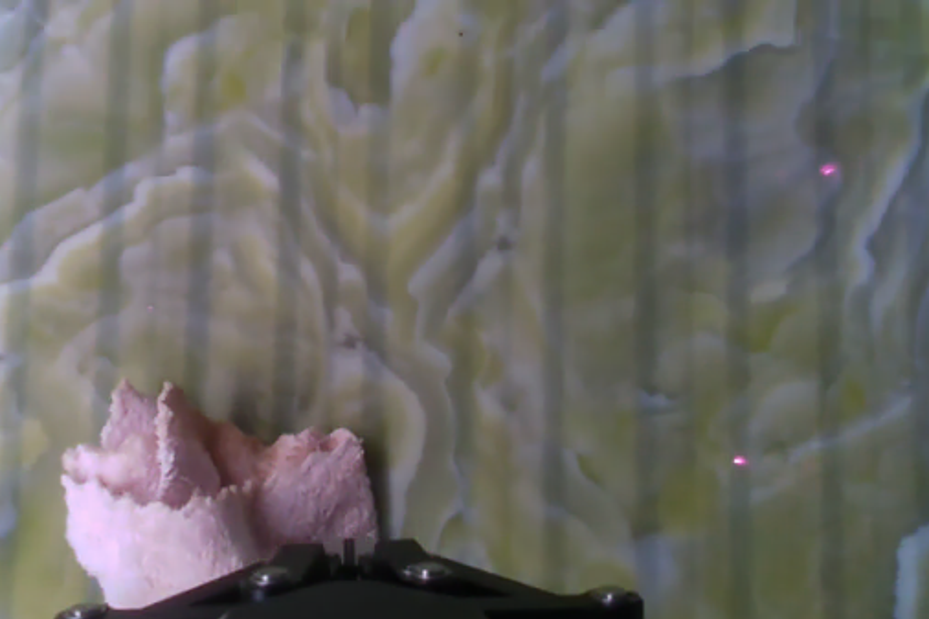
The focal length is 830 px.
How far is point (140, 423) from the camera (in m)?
0.337
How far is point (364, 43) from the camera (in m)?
0.378
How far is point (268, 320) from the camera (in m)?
0.369
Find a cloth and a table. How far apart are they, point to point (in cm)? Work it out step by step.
Cloth: pixel (213, 506), depth ≈ 29.1 cm
Table: pixel (601, 276), depth ≈ 36.9 cm
Gap in the image plane ≈ 17.9 cm
Depth gap = 36.9 − 29.1 = 7.8 cm
Distance = √(gap in the image plane² + depth gap²) = √(17.9² + 7.8²) = 19.5 cm
